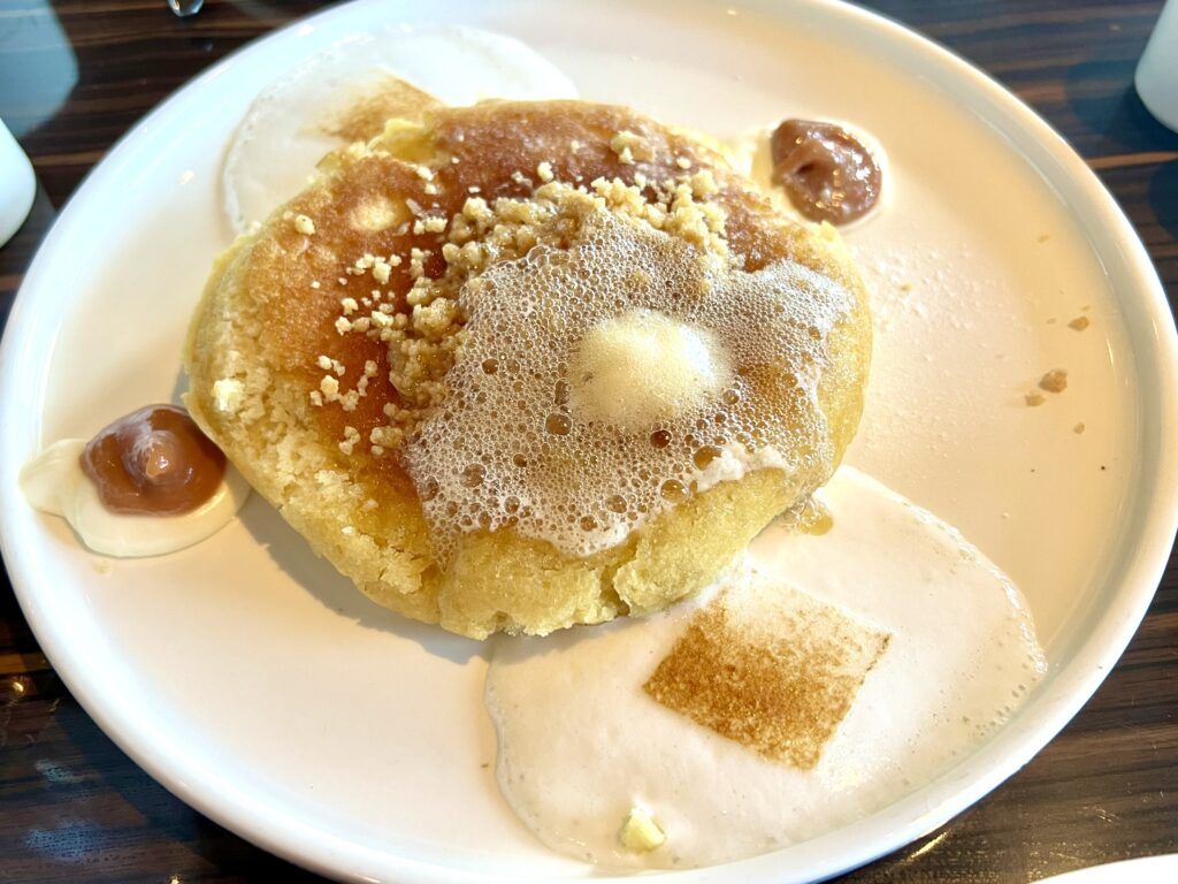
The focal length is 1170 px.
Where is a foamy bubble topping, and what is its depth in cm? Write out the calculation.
Pixel: (598, 425)
Opposite edges: (407, 463), (849, 304)
Size in the image = sqrt((849 - 407)^2 + (463 - 304)^2) = 470 px
Real size: about 9.7 cm
Depth = focal length * real size / size in the image = 1170 * 9.7 / 470 = 24.1 cm
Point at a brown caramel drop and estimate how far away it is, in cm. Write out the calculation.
Pixel: (153, 463)
Opposite edges: (82, 460), (224, 464)
Size in the image = sqrt((224 - 82)^2 + (464 - 460)^2) = 142 px
Real size: about 3.0 cm
Depth = focal length * real size / size in the image = 1170 * 3.0 / 142 = 24.7 cm
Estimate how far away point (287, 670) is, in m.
0.241
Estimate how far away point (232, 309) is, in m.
0.248
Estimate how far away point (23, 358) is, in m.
0.268
